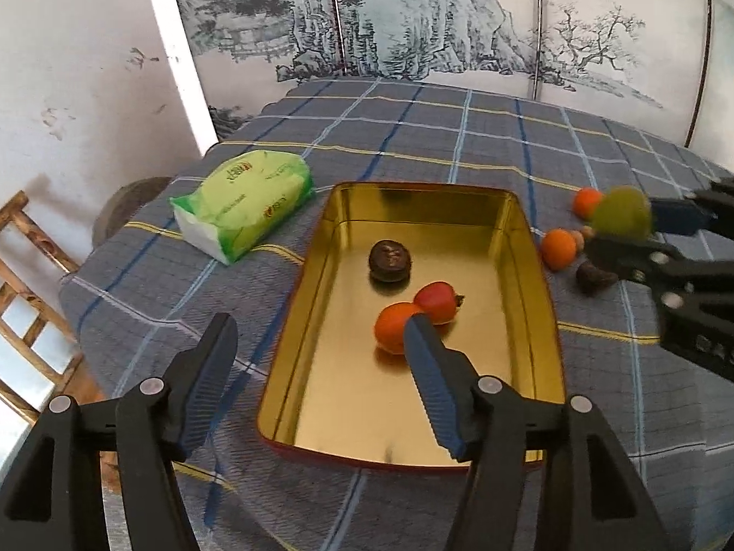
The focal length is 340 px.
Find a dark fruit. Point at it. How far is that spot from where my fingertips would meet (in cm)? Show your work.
Where the fingertips would meet: pixel (319, 320), depth ≈ 13.1 cm
Dark fruit: pixel (388, 257), depth ≈ 27.1 cm
Ahead = object depth − fingertip depth = 27.1 − 13.1 = 14.0 cm
Right of the fingertips ≈ 5.6 cm
Down from the fingertips ≈ -1.4 cm
Distance = √(ahead² + right² + down²) = √(14.0² + 5.6² + (-1.4)²) = 15.1 cm
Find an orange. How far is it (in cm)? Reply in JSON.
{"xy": [557, 245], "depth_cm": 24.3}
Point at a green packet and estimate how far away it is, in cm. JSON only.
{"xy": [258, 189], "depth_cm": 32.5}
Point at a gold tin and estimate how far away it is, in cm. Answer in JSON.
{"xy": [339, 397], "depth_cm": 20.8}
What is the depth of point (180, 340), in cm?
23.3
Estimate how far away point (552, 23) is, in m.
0.51
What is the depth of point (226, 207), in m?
0.30
